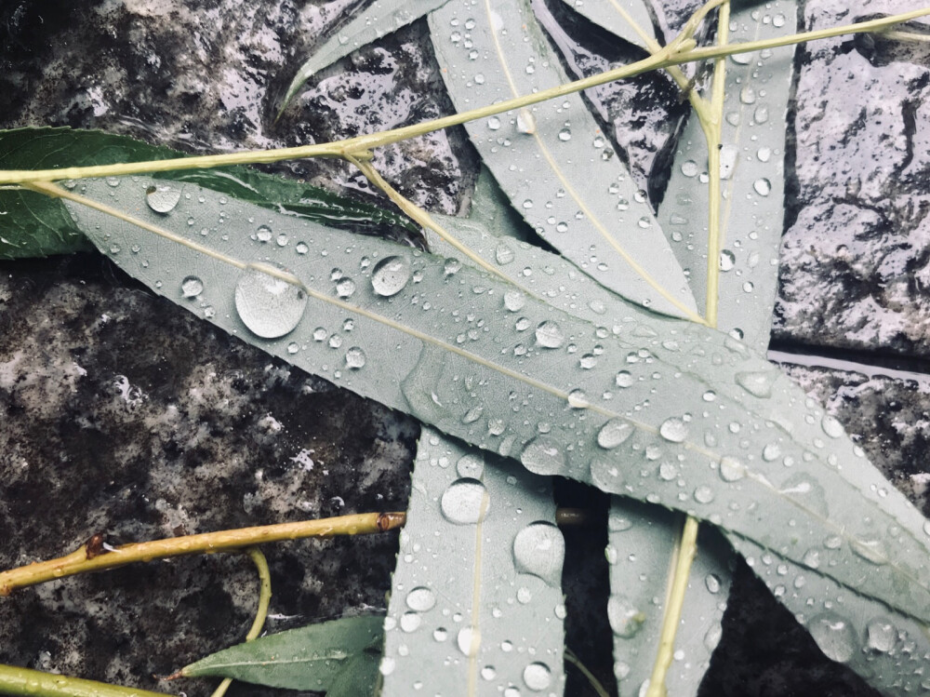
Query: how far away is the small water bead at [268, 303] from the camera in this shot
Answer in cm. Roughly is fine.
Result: 8 centimetres.
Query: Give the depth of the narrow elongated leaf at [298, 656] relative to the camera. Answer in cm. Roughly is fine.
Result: 8 centimetres.
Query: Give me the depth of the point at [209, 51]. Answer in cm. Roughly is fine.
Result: 9 centimetres.
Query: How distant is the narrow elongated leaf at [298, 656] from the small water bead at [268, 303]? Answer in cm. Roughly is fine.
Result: 3 centimetres.
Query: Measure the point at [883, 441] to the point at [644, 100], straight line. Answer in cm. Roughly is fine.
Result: 4 centimetres.
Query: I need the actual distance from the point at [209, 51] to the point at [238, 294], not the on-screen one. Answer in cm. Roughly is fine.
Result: 3 centimetres.
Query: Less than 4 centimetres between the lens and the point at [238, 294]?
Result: No.
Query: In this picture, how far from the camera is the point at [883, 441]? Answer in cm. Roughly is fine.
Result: 9 centimetres.
